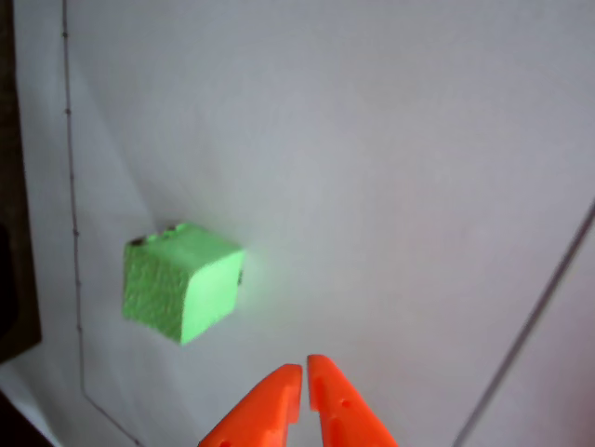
### Which has the larger distance to the camera, the spot at <532, 181> or the spot at <303, 129>?
The spot at <303, 129>.

### Depth to the spot at <323, 292>, please. Give it in millimeters.
Around 116 mm.

### Locate the white paper with one point. It may not be in the frame, in which case answer skip.
<400, 168>

